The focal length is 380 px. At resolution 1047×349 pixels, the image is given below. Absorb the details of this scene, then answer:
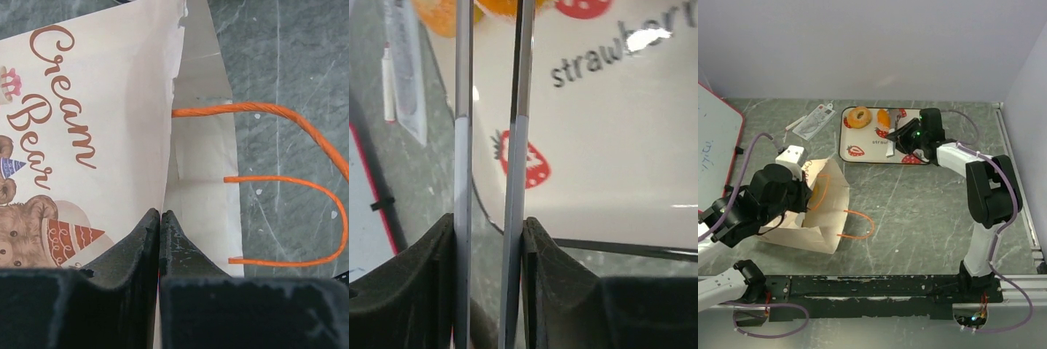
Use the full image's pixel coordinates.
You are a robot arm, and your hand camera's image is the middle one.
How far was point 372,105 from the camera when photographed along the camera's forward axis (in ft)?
1.89

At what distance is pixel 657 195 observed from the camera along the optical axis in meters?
0.20

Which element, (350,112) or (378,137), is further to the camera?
(350,112)

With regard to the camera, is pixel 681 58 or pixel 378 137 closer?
pixel 681 58

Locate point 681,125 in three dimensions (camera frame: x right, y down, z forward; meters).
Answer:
(0.071, -0.022, 0.177)

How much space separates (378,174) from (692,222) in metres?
0.59

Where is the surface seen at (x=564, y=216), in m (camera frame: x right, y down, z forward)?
(0.028, 0.029, 0.265)

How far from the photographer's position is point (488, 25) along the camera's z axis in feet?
0.89

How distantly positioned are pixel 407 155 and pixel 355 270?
0.861 feet

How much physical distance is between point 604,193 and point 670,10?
10.4 centimetres

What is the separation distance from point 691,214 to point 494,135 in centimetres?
16.8

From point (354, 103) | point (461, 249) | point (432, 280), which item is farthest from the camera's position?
point (354, 103)

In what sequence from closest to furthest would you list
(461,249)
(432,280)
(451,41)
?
(432,280)
(461,249)
(451,41)

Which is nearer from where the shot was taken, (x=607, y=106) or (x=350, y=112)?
(x=607, y=106)

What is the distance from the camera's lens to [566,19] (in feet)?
0.69

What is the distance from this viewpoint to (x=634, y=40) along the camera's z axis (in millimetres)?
183

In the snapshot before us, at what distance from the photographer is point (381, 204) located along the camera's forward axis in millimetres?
631

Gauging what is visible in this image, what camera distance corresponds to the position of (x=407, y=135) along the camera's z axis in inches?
19.10

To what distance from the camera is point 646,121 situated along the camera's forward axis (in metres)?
0.19

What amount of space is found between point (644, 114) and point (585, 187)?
66 mm

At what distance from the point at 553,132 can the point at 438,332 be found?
6.86 inches

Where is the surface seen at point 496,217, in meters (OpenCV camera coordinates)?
(-0.023, 0.037, 0.323)

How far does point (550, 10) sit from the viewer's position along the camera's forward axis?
0.22 metres
